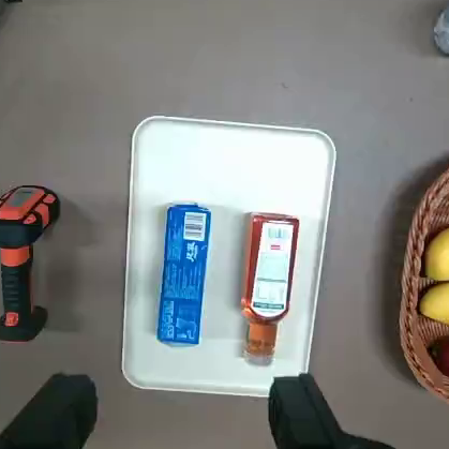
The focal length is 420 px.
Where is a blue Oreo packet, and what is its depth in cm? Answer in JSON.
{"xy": [183, 272], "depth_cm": 51.8}
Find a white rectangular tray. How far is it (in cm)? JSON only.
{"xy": [224, 362], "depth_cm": 60.0}
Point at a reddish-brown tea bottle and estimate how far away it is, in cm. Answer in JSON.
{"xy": [271, 277], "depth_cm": 51.5}
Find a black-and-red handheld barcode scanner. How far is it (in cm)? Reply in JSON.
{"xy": [19, 260], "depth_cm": 49.7}
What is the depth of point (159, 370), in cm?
60.1
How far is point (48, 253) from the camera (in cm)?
56.9
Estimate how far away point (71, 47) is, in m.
0.520
